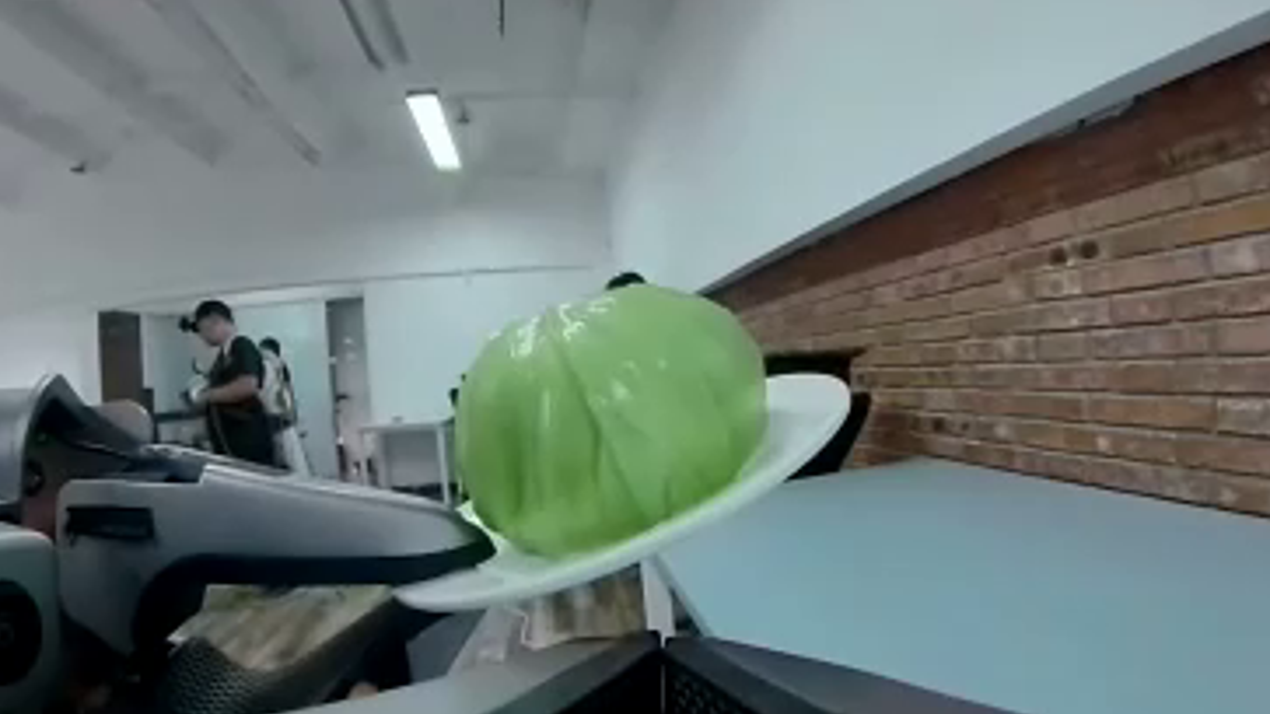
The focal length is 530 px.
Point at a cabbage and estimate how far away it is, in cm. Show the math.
Location: (607, 411)
Endpoints: (565, 306), (655, 523)
Size in pixels = sqrt((655 - 565)^2 + (523 - 306)^2) = 235 px
Physical size: about 5.9 cm
Distance from the camera = focal length * physical size / size in pixels = 530 * 5.9 / 235 = 13.3 cm
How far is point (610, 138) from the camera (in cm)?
417.8
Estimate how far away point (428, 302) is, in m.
4.617
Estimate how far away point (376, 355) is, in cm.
454.1
